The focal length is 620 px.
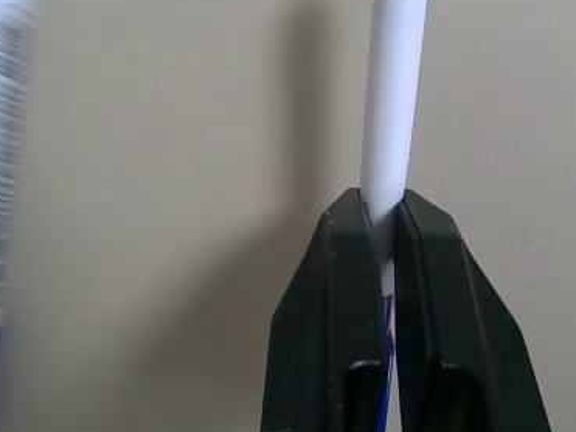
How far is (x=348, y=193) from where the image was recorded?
12.3 centimetres

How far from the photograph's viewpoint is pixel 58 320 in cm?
15.9

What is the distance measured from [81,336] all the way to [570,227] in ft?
0.42

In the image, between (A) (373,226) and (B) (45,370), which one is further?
(B) (45,370)

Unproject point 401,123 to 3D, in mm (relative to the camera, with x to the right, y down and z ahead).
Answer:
(21, -17, 111)

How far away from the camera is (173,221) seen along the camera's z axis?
153 millimetres

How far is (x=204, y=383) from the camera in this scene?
16.3cm

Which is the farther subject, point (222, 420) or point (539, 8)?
point (222, 420)

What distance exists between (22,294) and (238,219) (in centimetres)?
5.7

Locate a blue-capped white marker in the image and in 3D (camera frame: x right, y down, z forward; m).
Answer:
[393, 53], at (0.018, -0.028, 0.105)

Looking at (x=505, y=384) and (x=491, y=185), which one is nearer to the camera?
(x=505, y=384)

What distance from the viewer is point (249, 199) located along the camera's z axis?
0.15m

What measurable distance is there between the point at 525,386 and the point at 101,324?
0.11 meters

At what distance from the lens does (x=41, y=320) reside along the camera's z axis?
6.26 inches

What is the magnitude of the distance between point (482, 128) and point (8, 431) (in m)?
0.14

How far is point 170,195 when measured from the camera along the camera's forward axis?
151mm

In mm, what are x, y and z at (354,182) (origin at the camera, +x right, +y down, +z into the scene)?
(17, -8, 150)

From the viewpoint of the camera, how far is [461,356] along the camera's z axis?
8.1 cm
